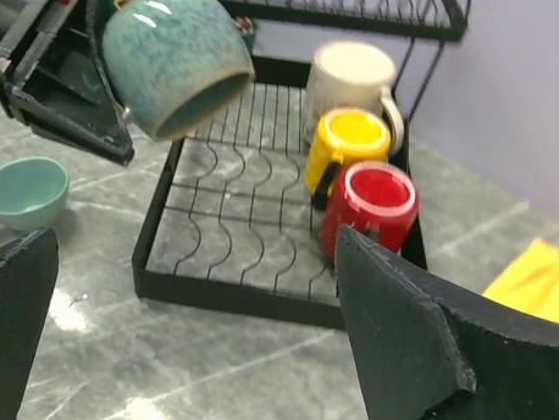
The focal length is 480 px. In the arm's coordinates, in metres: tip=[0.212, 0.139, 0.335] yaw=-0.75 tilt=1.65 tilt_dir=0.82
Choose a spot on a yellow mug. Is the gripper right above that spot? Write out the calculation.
Yellow mug: at (352, 136)
Where the gripper would land: below the picture
Error right in the picture ≈ 0.165 m
Error up in the picture ≈ 0.320 m
Picture right, in the arm's axes = (cos(yaw), sin(yaw)) = (cos(-0.75), sin(-0.75)) = (0.732, -0.682)
Picture up, in the arm's axes = (-sin(yaw), cos(yaw)) = (0.682, 0.732)
Move = error right × picture right + error up × picture up = 0.165 × (0.732, -0.682) + 0.320 × (0.682, 0.732) = (0.339, 0.122) m
Goal = tip + move = (0.212, 0.139) + (0.339, 0.122) = (0.551, 0.261) m
Length of the move = √(0.339² + 0.122²) = 0.360 m
Lined up (within 0.02 m)? 0.360 ≥ 0.02, so no
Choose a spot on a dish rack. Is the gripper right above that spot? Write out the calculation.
Dish rack: at (227, 243)
Where the gripper would land: below the picture
Error right in the picture ≈ 0.028 m
Error up in the picture ≈ 0.244 m
Picture right, in the arm's axes = (cos(yaw), sin(yaw)) = (cos(-0.75), sin(-0.75)) = (0.732, -0.682)
Picture up, in the arm's axes = (-sin(yaw), cos(yaw)) = (0.682, 0.732)
Move = error right × picture right + error up × picture up = 0.028 × (0.732, -0.682) + 0.244 × (0.682, 0.732) = (0.187, 0.160) m
Goal = tip + move = (0.212, 0.139) + (0.187, 0.160) = (0.399, 0.299) m
Length of the move = √(0.187² + 0.160²) = 0.246 m
Lined up (within 0.02 m)? 0.246 ≥ 0.02, so no
